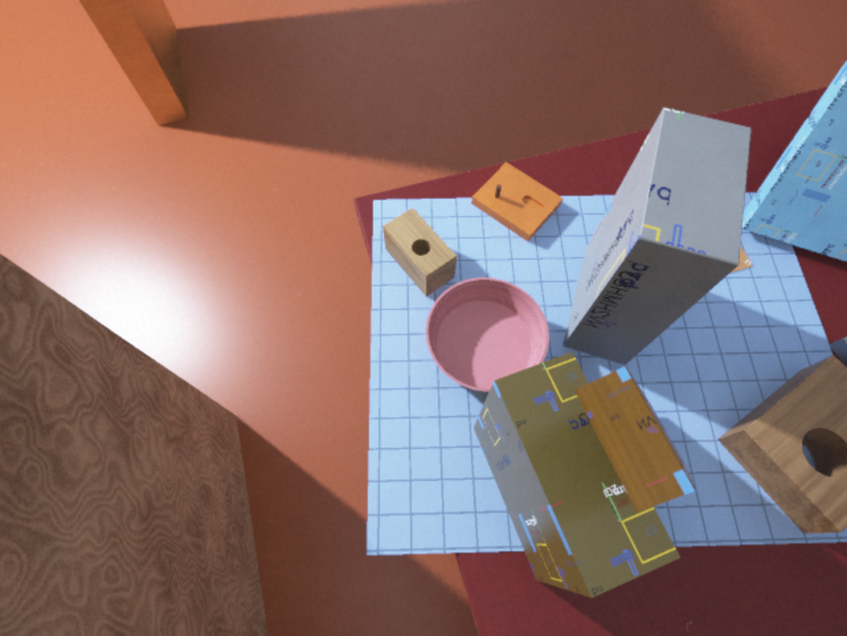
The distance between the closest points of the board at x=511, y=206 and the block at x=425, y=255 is 0.065 meters.
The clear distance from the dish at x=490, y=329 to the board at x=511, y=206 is 0.069 meters.
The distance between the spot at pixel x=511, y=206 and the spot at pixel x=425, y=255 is 0.113 meters.
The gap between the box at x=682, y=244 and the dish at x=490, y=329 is 0.019 meters.
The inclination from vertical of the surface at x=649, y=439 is 62 deg.
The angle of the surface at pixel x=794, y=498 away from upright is 0 deg.
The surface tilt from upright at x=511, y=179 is 90 deg.
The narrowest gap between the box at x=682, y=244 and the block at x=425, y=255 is 0.109 meters.
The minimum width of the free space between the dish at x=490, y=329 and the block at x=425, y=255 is 0.017 meters.
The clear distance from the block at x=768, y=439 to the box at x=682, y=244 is 0.090 meters.
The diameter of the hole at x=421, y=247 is 0.017 meters.
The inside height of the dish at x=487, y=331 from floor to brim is 0.025 meters.
